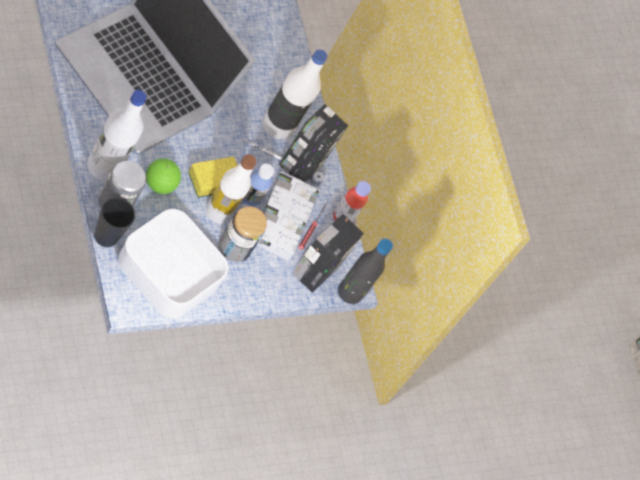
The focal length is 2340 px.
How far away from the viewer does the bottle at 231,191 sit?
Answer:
492 cm
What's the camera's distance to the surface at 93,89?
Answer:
508 cm
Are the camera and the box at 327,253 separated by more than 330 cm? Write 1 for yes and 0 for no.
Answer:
1
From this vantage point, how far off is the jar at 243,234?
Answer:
491 cm
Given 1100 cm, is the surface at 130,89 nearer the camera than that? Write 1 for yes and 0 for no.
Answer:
1
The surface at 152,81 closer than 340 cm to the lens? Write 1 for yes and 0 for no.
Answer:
0
